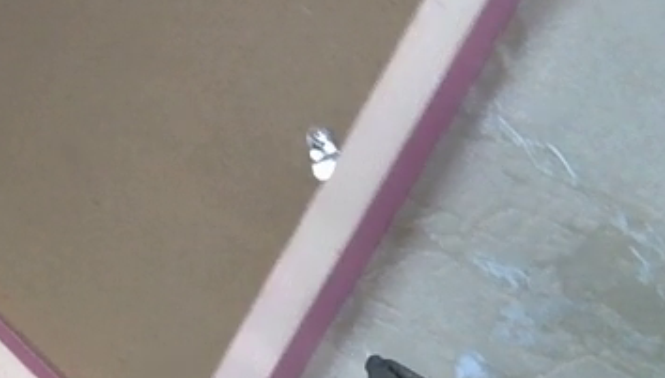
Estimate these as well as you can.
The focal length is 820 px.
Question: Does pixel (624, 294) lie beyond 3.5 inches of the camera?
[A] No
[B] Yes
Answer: B

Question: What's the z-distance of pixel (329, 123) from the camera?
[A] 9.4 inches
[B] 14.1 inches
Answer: A

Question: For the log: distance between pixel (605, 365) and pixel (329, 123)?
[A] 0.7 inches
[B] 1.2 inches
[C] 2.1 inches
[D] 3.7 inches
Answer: D

